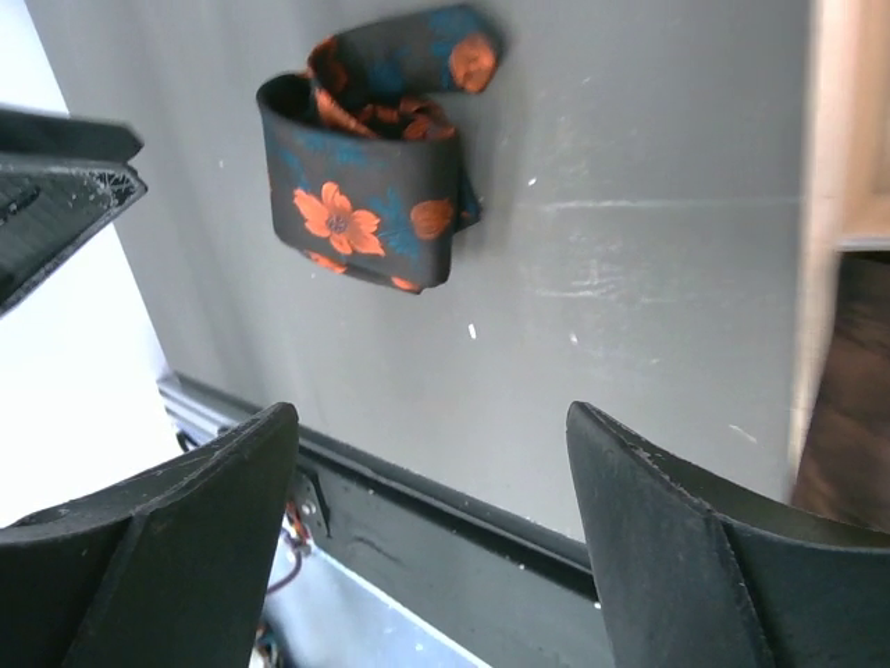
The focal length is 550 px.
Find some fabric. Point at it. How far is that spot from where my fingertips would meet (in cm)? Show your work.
Where the fingertips would meet: pixel (431, 412), depth ≈ 14.9 cm
Fabric: pixel (371, 191), depth ≈ 22.5 cm
Ahead = object depth - fingertip depth = 22.5 - 14.9 = 7.6 cm
Right of the fingertips ≈ -2.6 cm
Down from the fingertips ≈ -8.1 cm
Straight-line distance = √(ahead² + right² + down²) = √(7.6² + (-2.6)² + (-8.1)²) = 11.4 cm
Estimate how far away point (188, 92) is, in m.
0.401
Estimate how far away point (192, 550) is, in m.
0.085
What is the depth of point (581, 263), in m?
0.230
